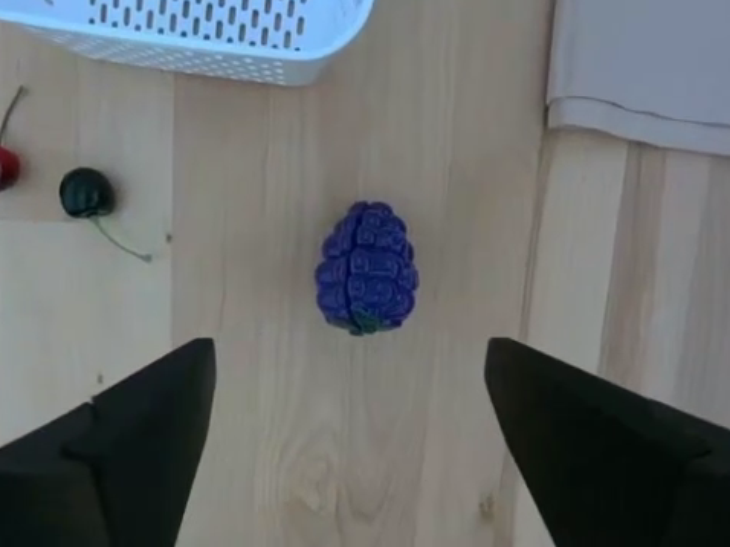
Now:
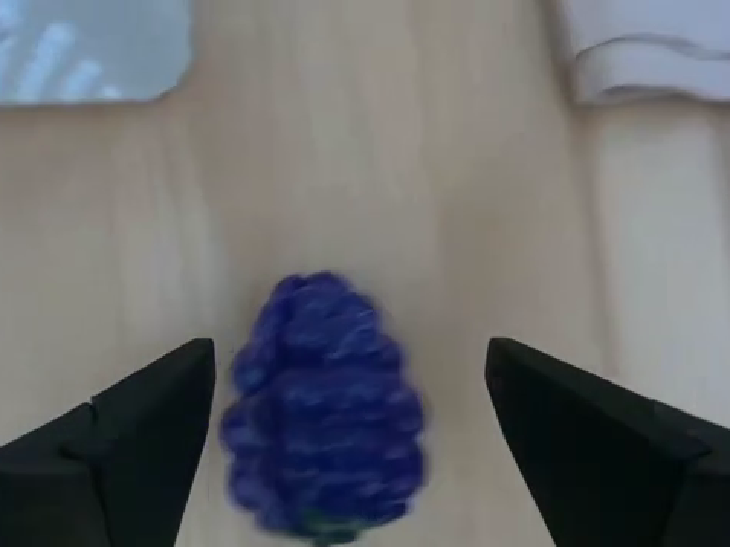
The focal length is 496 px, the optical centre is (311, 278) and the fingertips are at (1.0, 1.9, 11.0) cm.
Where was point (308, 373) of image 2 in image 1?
[366, 253]
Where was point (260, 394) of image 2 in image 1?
[340, 259]
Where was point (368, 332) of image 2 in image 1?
[399, 237]
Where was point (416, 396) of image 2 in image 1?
[417, 272]
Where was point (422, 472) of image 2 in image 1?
[411, 308]
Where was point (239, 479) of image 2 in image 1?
[322, 296]
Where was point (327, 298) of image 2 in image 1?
[380, 217]
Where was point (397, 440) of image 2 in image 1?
[403, 292]
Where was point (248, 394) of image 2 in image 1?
[331, 259]
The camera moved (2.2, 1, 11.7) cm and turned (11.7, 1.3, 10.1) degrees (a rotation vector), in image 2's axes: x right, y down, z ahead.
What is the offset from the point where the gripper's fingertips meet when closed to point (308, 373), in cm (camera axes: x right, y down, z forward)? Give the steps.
In image 1: (366, 253)
Lens distortion: small
Corrected for the turn = (366, 253) rotated by (-11.7, -1.3, -10.1) degrees = (359, 346)
Disparity in x = 359 - 308 = 51 px
Pixels from centre = 359 - 311 = 48 px
Depth = (focal length · move right - pixels from centre · move ahead) / disparity = (496 · 2.2 - 48 · 11.7) / 51 = (1091.2 - 561.6) / 51 = 529.6 / 51 = 10.4 cm
Right of the camera = (x - centre x) · depth / focal length = (308 - 311) · 10.4 / 496 = -0.1 cm
Down from the camera = (y - centre y) · depth / focal length = (373 - 278) · 10.4 / 496 = 2.0 cm
From the fingertips = (right, down, depth) - fingertips = (-0.1, 2.0, 10.4) - (1.0, 1.9, 11.0) = (-1.1, 0.1, -0.6) cm
Would the fingertips close on that exact spot? yes
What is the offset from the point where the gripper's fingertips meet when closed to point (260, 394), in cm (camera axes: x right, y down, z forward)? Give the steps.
In image 1: (340, 259)
Lens distortion: small
Corrected for the turn = (340, 259) rotated by (-11.7, -1.3, -10.1) degrees = (334, 357)
Disparity in x = 334 - 260 = 74 px
Pixels from centre = 334 - 311 = 23 px
Depth = (focal length · move right - pixels from centre · move ahead) / disparity = (496 · 2.2 - 23 · 11.7) / 74 = (1091.2 - 269.1) / 74 = 822.1 / 74 = 11.1 cm
Right of the camera = (x - centre x) · depth / focal length = (260 - 311) · 11.1 / 496 = -1.1 cm
Down from the camera = (y - centre y) · depth / focal length = (394 - 278) · 11.1 / 496 = 2.6 cm
From the fingertips = (right, down, depth) - fingertips = (-1.1, 2.6, 11.1) - (1.0, 1.9, 11.0) = (-2.1, 0.7, 0.1) cm
Would the fingertips close on that exact spot? maybe
